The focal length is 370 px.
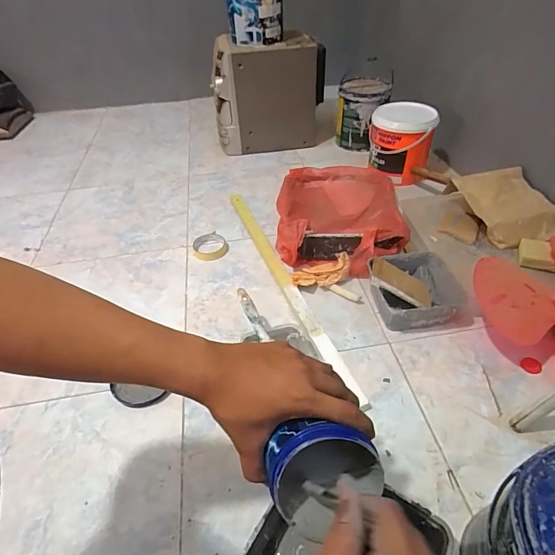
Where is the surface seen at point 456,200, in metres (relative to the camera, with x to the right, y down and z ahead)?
(0.467, -0.202, 0.954)

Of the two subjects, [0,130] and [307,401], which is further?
[0,130]

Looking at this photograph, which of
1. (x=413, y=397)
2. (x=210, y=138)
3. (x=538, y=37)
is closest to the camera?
(x=413, y=397)

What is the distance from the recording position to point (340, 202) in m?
1.149

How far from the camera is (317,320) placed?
741 mm

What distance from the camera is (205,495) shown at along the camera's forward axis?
52.9 cm

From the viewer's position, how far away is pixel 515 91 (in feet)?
3.049

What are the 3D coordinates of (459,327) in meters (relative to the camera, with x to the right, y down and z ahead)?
(0.365, 0.101, 0.732)

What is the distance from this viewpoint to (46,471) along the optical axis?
1.855ft

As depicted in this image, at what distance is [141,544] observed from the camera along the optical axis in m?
0.494

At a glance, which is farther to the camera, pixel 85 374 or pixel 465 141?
pixel 465 141

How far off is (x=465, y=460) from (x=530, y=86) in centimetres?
87.8

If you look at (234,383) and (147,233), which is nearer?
(234,383)

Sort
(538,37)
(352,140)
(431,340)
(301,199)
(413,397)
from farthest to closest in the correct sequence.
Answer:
(352,140) > (301,199) > (538,37) > (431,340) > (413,397)

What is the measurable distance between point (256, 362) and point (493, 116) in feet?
3.485

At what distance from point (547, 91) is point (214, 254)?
892 mm

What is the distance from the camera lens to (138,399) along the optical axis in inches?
24.88

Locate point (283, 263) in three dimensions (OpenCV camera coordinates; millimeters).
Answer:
(14, -34, 894)

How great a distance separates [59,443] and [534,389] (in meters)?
0.805

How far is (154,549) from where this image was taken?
19.19 inches

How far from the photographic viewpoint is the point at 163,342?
325 mm

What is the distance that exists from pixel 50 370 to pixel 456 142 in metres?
1.262

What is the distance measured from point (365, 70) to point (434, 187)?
0.502 metres
